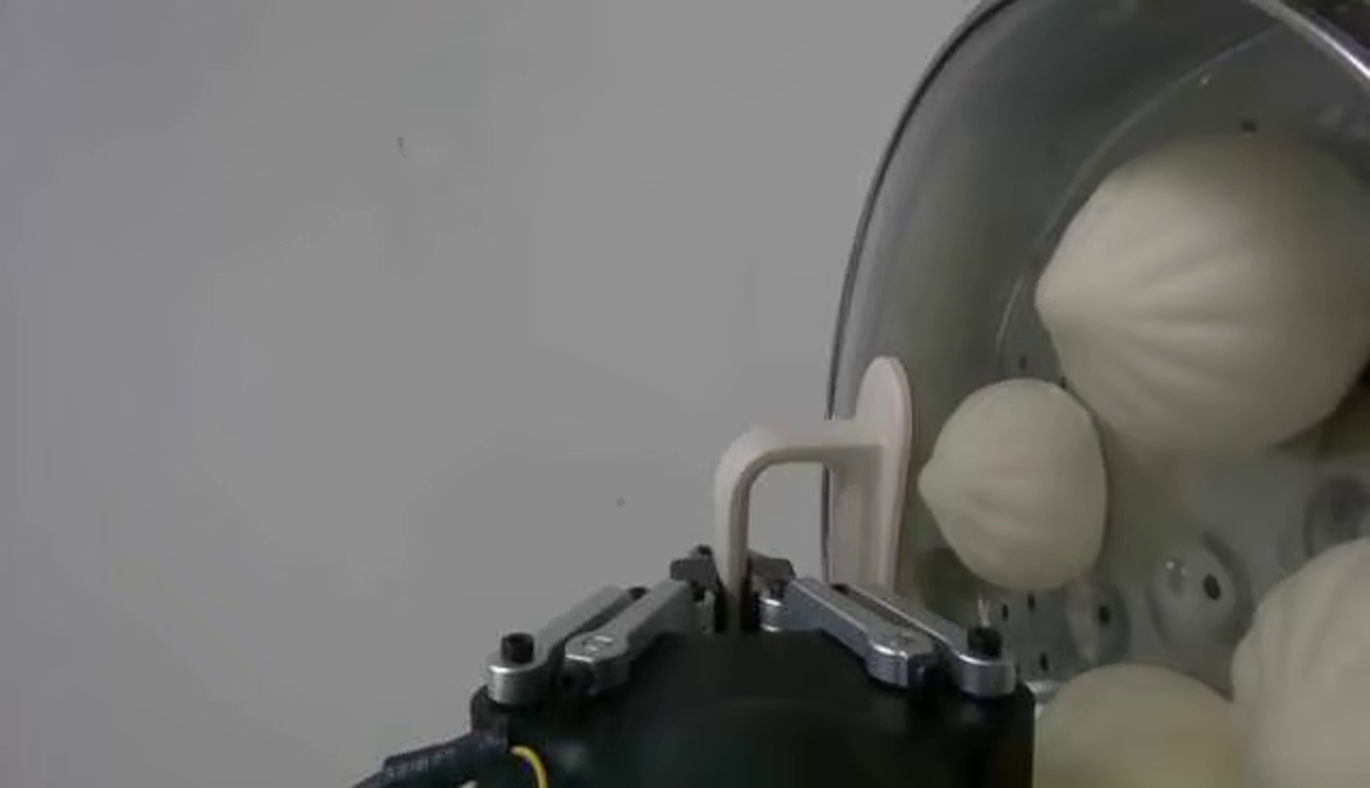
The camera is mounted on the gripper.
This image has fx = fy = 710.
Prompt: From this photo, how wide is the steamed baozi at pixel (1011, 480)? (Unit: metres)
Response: Somewhere near 0.06 m.

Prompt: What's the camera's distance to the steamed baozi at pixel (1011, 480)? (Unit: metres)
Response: 0.24 m.

